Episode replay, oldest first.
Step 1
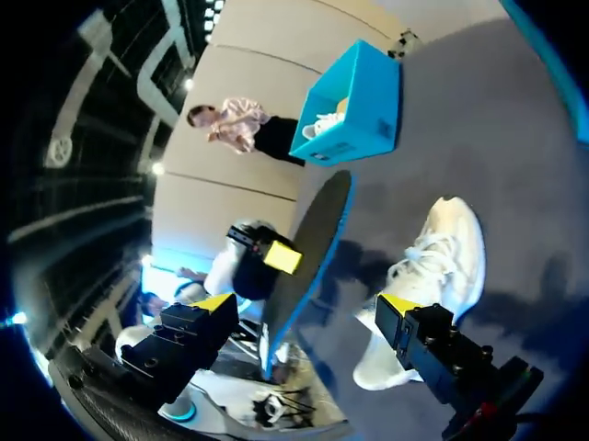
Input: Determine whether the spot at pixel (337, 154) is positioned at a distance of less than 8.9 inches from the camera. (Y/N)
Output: N
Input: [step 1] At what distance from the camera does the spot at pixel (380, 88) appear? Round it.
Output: About 14 inches
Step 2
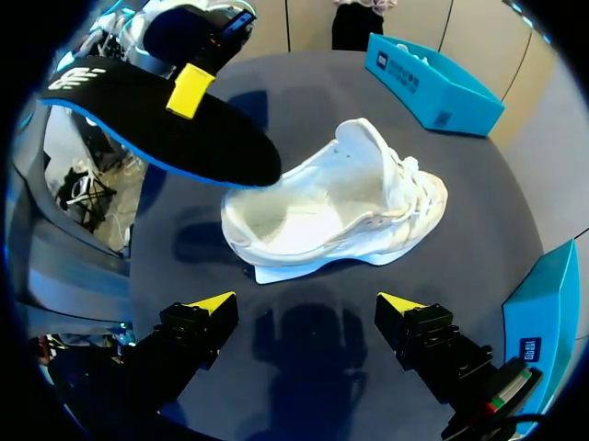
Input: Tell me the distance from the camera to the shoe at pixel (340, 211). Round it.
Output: About 8 inches
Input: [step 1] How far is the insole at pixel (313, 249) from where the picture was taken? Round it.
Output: About 7 inches
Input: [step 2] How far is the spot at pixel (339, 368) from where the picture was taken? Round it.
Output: About 7 inches
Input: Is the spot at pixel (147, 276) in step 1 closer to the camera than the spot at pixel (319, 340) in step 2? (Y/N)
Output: N
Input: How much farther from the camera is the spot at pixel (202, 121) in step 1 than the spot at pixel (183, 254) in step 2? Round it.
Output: 37 inches
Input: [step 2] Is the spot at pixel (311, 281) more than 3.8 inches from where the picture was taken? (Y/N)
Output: Y
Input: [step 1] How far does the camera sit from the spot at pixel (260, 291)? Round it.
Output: About 10 inches
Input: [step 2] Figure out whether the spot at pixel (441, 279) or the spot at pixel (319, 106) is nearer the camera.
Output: The spot at pixel (441, 279)
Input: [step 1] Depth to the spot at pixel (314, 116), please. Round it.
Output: About 26 inches
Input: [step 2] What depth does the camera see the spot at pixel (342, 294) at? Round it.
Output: About 9 inches
